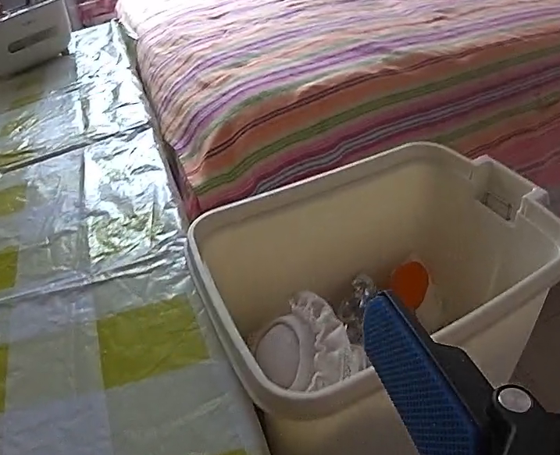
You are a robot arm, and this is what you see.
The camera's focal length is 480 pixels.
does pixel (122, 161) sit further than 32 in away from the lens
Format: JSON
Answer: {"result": false}
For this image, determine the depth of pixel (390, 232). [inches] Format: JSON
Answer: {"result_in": 14.7}
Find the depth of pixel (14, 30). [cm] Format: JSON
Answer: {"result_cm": 72.7}
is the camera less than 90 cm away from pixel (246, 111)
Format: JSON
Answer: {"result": true}
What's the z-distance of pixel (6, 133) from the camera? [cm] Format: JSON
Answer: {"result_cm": 52.6}
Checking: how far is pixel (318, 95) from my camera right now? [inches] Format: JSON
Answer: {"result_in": 18.9}
